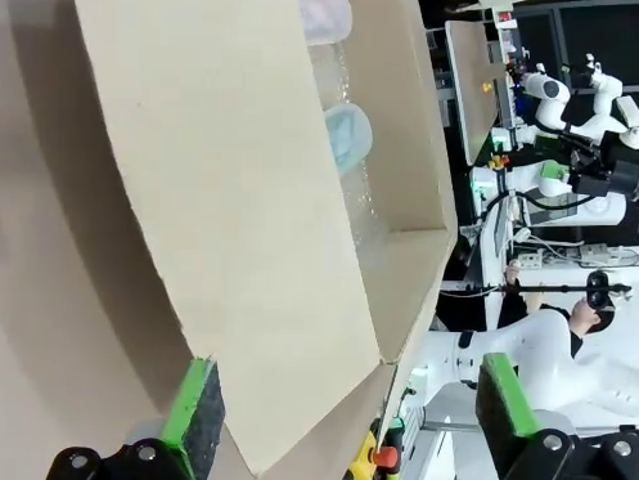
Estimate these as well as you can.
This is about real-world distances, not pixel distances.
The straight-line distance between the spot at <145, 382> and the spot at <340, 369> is 125 mm.
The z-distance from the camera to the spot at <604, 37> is 3578 mm.
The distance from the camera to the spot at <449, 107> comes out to 1776 mm.
